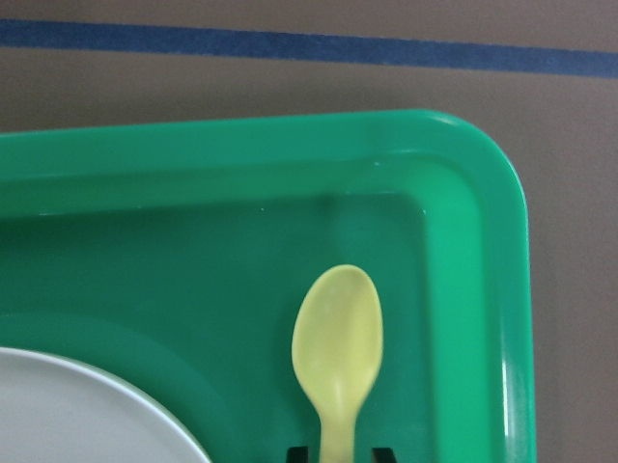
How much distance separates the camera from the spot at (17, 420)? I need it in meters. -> 0.157 meters
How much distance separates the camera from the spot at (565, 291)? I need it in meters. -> 0.180 meters
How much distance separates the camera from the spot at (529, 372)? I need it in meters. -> 0.145 meters
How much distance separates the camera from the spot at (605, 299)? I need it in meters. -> 0.181 meters
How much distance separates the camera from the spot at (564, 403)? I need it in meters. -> 0.182 meters
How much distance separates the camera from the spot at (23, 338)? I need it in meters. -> 0.164 meters
